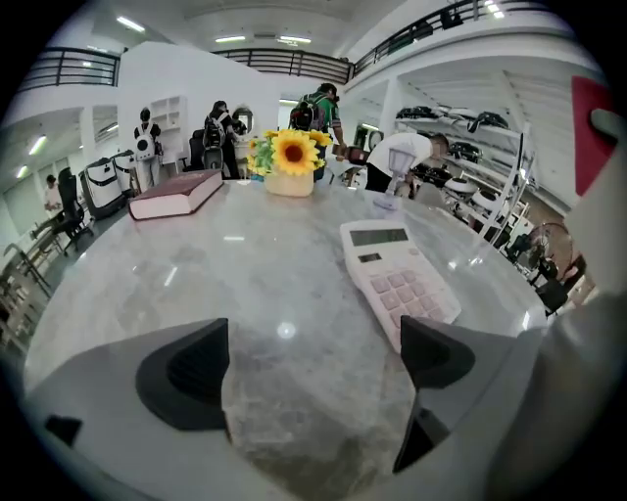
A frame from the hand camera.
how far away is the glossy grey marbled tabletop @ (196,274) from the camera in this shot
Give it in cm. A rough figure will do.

13 cm.

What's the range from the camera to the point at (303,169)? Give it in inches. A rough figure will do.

Maybe 11 in.

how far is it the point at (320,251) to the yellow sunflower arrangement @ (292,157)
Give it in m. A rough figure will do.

roughly 0.22 m

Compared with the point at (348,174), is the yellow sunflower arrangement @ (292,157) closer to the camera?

yes

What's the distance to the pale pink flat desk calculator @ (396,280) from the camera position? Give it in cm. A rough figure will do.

Looks like 14 cm.

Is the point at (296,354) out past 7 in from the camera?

no

